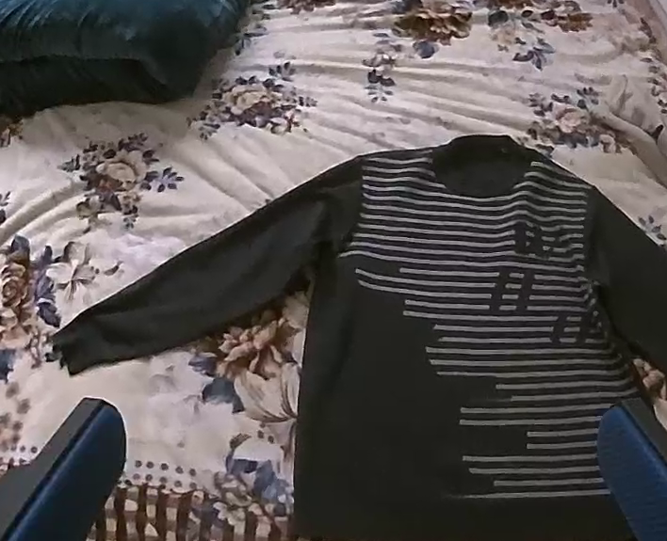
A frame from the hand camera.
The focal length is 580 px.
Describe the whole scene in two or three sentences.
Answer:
A black long-sleeved top with pale horizontal stripes is spread out on a cream fabric printed with flowers. A dark teal padded item sits in the top left corner. Two blue and black gripper fingers reach in from the bottom corners.
Give the 3D distance separating the dark striped sweater at (467,348) and the folded teal quilt at (90,0). (Unit: millimetres) Leave out the unit.
Answer:
840
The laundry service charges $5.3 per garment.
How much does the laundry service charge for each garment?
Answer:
$5.3 per garment
Estimate the distance from the camera to the spot at (138,59). (Unit: millimetres) Leave out the unit.
Answer:
893
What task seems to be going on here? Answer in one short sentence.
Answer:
A gripper seems to be about to handle or fold a garment that is laid out flat.
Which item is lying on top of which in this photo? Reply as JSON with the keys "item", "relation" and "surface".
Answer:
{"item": "long-sleeved top", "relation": "on", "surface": "floral fabric"}
